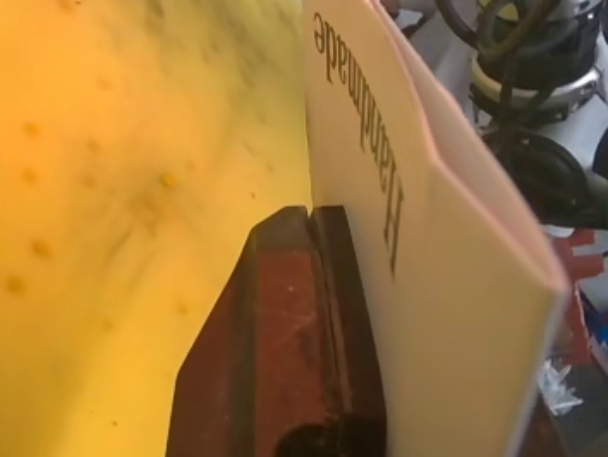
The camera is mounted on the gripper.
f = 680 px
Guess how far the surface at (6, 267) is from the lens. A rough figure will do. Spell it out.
seventeen centimetres
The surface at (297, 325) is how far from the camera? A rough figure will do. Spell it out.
seven centimetres
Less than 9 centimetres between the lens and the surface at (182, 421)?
yes
